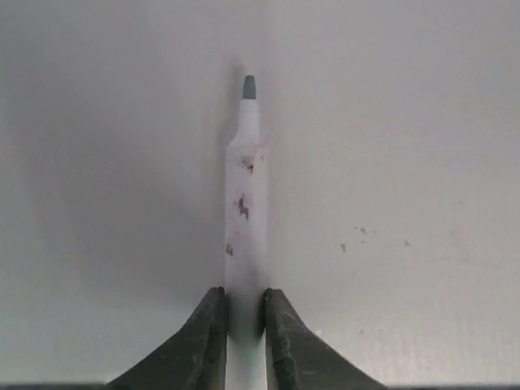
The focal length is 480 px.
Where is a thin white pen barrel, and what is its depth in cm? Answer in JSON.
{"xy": [247, 198], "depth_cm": 14.2}
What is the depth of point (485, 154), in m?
0.156
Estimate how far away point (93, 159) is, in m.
0.137
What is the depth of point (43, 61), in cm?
13.0
